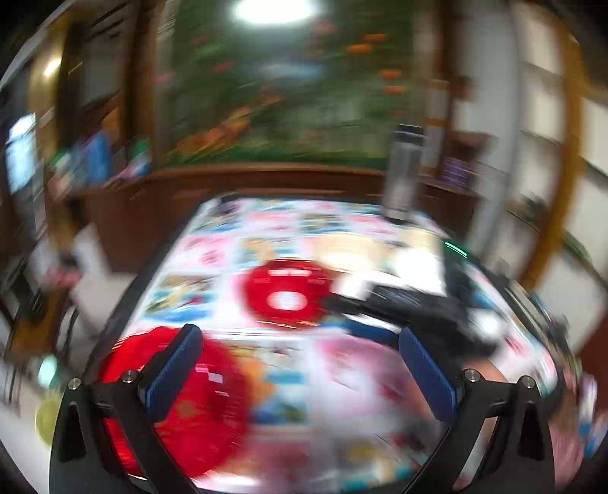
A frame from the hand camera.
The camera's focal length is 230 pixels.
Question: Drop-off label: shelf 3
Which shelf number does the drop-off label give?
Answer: The label gives shelf 3.

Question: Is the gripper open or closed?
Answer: The gripper is open.

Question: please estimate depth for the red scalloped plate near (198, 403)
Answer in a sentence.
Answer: The range from the camera to the red scalloped plate near (198, 403) is 21.8cm.

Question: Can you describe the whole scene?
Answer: A table with a brightly patterned cover fills the middle of a room, with red round items, a silver bottle and other things on it. Behind it is a dark wooden counter below a large green picture or panel with orange spots. The image is blurred, and two dark gripper fingers with blue pads show at the bottom.

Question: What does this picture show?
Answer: A blurry view from a gripper shows a table with a colorful patterned cover, holding red round items, a tall silver bottle and some dark objects.

